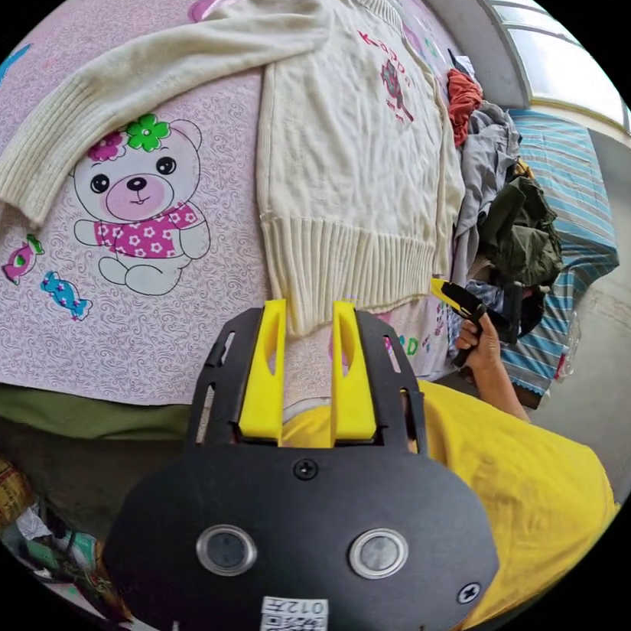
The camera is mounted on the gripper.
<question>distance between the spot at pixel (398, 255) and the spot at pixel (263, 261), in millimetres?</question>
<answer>263 millimetres.</answer>
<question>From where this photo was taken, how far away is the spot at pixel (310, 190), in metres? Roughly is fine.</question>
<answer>0.22 metres.</answer>
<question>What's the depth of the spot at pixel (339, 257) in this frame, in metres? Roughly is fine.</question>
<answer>0.27 metres.</answer>
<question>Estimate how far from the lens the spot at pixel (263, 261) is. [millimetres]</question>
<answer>216 millimetres.</answer>
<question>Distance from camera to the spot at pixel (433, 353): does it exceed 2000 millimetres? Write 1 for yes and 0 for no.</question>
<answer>0</answer>
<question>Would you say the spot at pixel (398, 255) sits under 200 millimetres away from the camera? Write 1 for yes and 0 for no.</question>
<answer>0</answer>
